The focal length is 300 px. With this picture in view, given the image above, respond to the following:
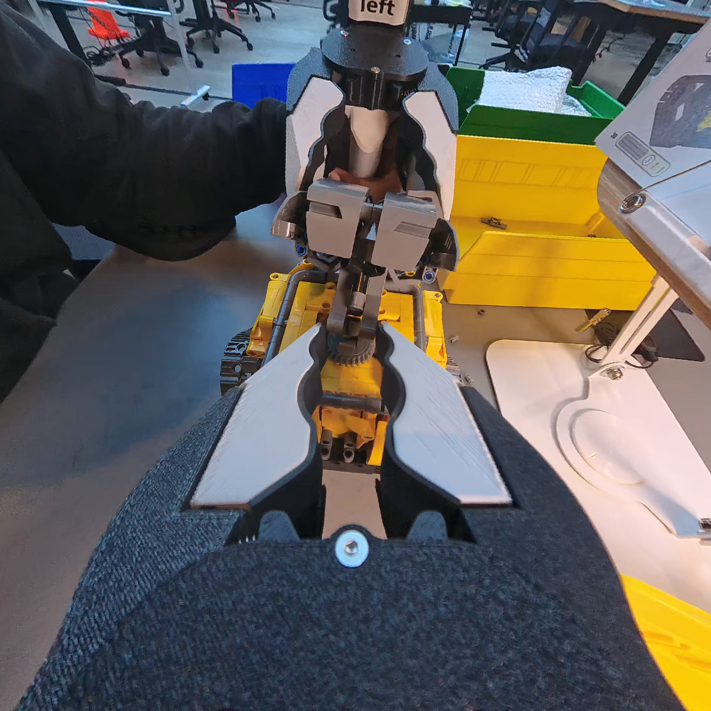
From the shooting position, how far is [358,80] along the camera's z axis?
0.645 ft

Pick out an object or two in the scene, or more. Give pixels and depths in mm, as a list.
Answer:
- dark gear [349, 352]: 155 mm

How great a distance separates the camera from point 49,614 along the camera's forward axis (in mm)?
176

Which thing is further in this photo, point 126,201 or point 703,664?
point 126,201

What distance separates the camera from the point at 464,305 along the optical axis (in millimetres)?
352

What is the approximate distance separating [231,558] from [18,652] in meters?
0.243

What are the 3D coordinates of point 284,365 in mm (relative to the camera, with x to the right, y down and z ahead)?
(-25, 4, 104)

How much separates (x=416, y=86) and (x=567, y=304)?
284mm

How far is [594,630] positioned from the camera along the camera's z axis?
0.150 feet

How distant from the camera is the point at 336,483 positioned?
0.754ft

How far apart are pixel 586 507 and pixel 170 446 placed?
1.076 ft

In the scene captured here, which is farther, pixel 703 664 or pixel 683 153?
pixel 683 153

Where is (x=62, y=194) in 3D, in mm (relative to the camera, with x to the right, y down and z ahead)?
(-287, -157, 292)

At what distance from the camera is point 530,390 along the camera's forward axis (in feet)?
0.945

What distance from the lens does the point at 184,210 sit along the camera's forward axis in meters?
0.333

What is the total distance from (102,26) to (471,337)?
4.575 meters

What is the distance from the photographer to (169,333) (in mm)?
298

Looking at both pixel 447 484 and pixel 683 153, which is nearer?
pixel 447 484
